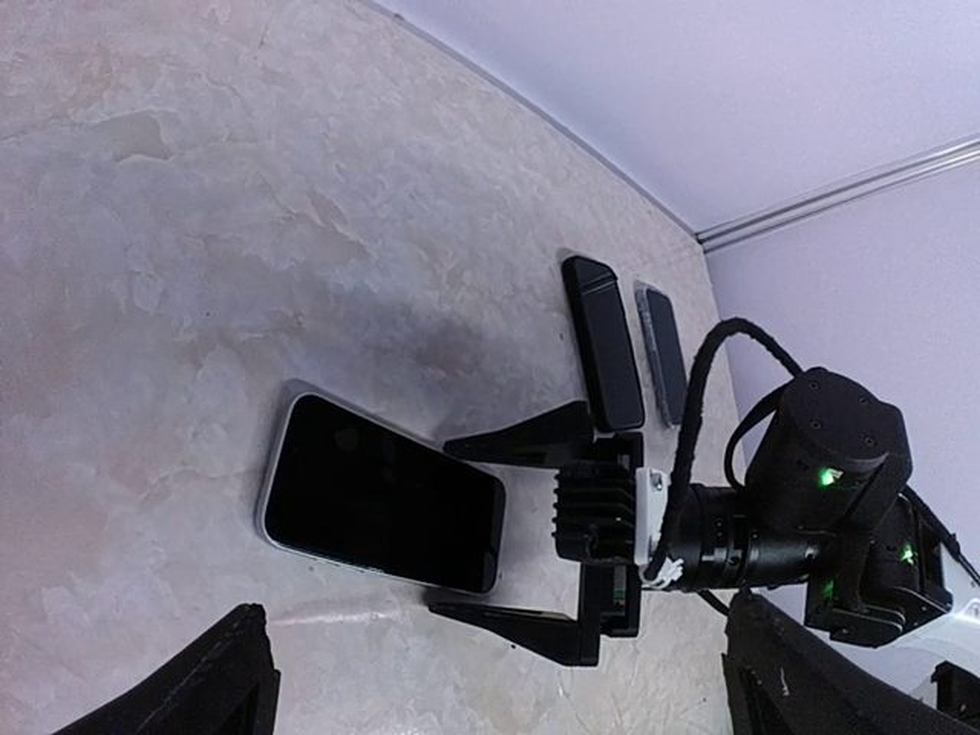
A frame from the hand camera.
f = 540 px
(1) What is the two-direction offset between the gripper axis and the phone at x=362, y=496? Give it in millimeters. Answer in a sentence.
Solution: In the gripper's frame, pointing the fingers straight at the phone at x=362, y=496 calls for a shift of 62 millimeters left and 75 millimeters down.
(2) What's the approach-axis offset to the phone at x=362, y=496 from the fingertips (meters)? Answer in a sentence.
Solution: Only counting the approach direction, the phone at x=362, y=496 is forward of the fingertip plane by 0.132 meters.
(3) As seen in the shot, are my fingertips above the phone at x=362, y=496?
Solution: No.
